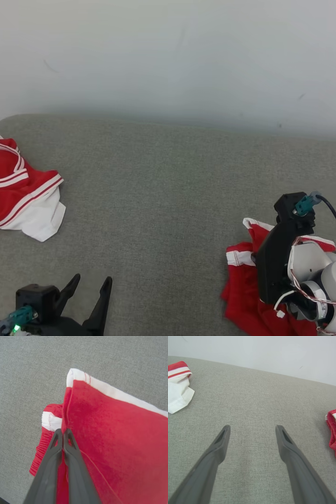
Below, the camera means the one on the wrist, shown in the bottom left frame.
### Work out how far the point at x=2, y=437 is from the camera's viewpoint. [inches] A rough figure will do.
About 7in from the camera.

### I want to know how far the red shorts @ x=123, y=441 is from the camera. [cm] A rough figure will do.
Roughly 17cm from the viewpoint.

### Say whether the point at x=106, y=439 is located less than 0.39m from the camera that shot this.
Yes.

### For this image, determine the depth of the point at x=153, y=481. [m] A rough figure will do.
I'd say 0.17m.

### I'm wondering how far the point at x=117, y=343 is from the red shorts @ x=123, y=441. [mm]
The distance is about 162mm.

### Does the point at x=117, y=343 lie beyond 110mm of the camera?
Yes.

